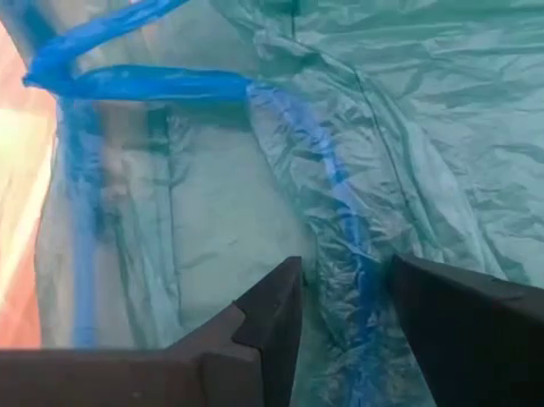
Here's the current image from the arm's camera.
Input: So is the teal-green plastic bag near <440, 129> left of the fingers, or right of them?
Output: Right
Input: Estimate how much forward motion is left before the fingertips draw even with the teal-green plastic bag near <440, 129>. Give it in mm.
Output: About 22 millimeters
